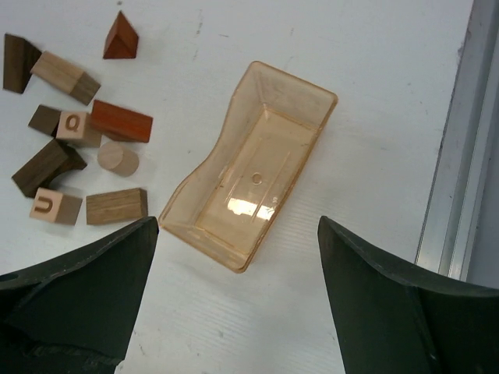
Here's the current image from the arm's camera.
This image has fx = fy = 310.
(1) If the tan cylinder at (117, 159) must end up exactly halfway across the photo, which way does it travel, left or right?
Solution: right
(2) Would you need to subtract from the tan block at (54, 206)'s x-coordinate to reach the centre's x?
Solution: no
